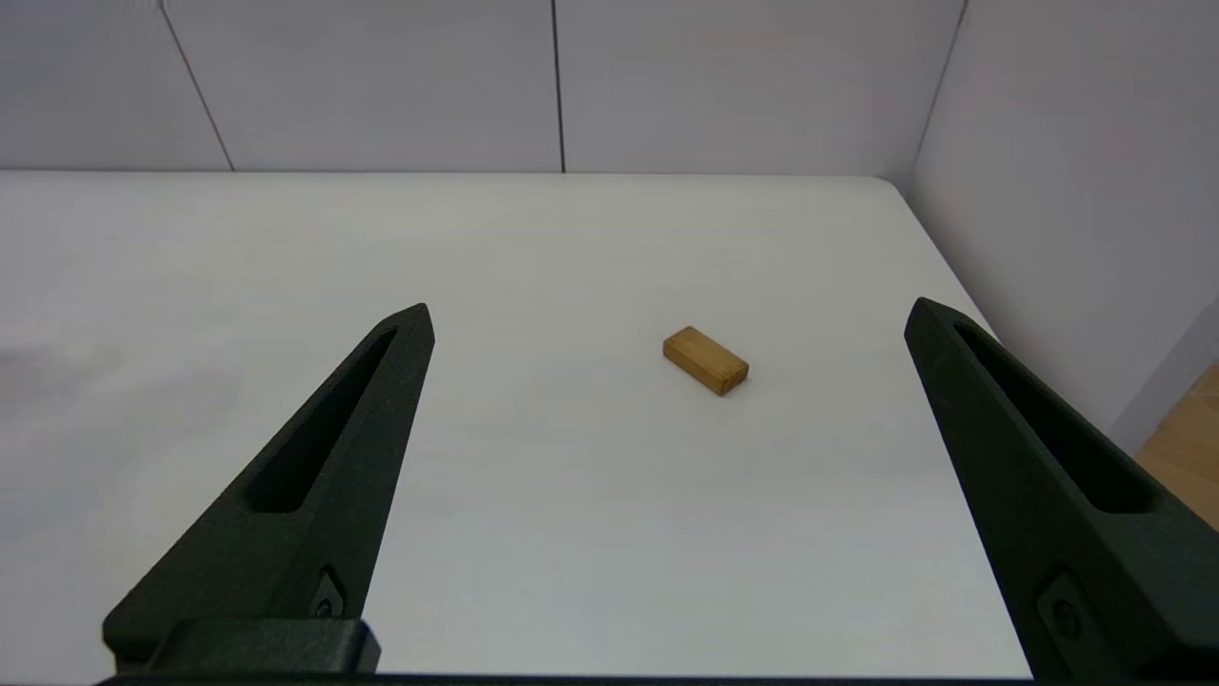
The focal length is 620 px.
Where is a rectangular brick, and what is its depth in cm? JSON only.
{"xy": [706, 360], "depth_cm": 43.4}
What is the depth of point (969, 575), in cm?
32.0
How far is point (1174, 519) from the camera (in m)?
0.08
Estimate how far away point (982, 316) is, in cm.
50.0
